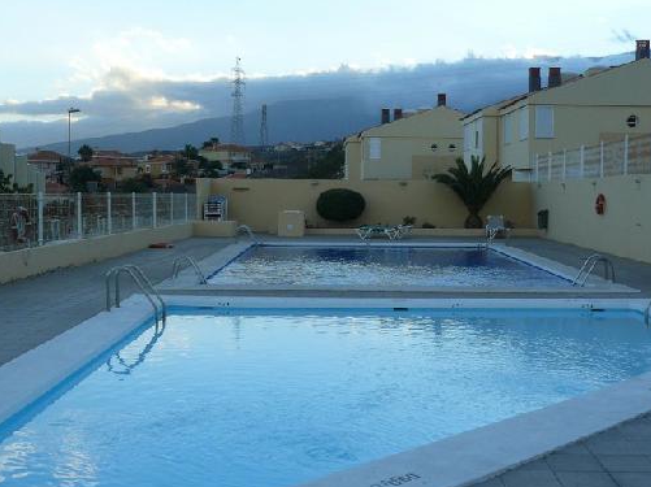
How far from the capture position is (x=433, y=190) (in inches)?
1191

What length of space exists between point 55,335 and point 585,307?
7.57 metres

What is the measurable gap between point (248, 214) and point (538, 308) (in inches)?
757

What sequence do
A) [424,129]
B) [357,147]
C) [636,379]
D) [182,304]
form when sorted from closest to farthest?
[636,379] < [182,304] < [424,129] < [357,147]

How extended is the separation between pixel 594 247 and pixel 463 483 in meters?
18.7

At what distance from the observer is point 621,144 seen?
20.9 metres

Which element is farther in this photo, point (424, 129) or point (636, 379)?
point (424, 129)

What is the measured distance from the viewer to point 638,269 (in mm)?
17223

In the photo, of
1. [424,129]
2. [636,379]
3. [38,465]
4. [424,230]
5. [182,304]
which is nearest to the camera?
[38,465]

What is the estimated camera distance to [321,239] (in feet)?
84.8

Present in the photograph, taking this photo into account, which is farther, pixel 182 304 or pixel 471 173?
pixel 471 173

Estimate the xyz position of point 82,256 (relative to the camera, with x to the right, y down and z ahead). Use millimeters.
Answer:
(-5260, 282, 17855)

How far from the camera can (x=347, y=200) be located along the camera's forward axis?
96.4 feet

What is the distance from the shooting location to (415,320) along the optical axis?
39.0 feet

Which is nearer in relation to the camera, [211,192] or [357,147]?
[211,192]

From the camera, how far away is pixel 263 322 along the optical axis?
11.8 meters

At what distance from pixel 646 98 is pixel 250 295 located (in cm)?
2282

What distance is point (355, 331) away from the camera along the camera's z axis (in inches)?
438

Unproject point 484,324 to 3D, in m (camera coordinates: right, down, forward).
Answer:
(2.23, 1.13, 11.78)

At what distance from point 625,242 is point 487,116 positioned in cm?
1643

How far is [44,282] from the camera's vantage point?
47.0 feet

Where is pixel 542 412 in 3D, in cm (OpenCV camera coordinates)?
(163, 127, 632)

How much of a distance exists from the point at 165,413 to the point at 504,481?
3.55m
